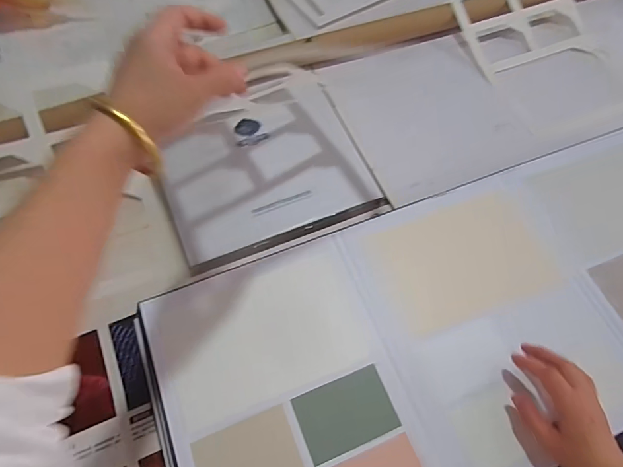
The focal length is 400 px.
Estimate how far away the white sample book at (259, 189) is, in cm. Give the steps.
Edge pixels: (166, 211), (351, 140)
Real size ≈ 31.9 cm
Apparent size = √((351 − 166)² + (211 − 140)²) = 198 px
Depth = focal length × real size ÷ apparent size = 400 × 31.9 ÷ 198 = 64.4 cm
